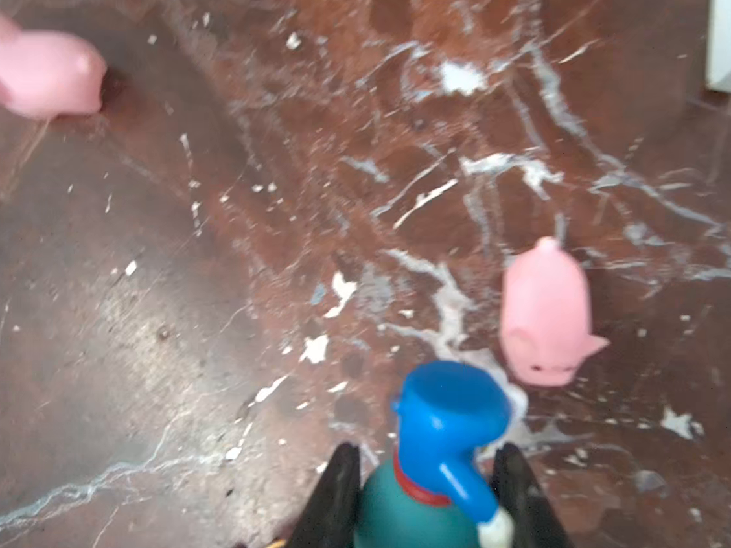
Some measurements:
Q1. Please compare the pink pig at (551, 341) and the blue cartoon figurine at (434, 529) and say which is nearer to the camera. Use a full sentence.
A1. The pink pig at (551, 341) and the blue cartoon figurine at (434, 529) differ in depth, and the closer of them is the blue cartoon figurine.

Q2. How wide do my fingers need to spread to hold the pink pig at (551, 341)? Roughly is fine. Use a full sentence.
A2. Side to side, the width of the pink pig at (551, 341) is about 3 cm.

